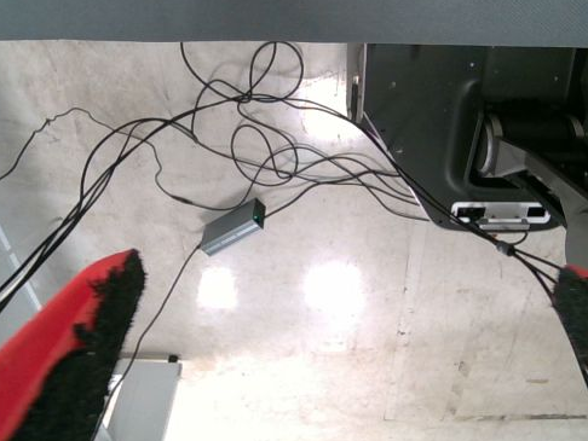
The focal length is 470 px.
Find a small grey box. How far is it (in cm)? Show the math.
Position in the image: (232, 227)
Edge pixels: (199, 245), (265, 209)
Apparent span = √((265 − 199)² + (245 − 209)²) = 75 px
Real span ≈ 22.5 cm
Depth = focal length × real span ÷ apparent span = 470 × 22.5 ÷ 75 = 141.0 cm
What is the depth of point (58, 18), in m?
0.21
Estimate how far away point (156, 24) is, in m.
0.21
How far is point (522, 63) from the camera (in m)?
0.85
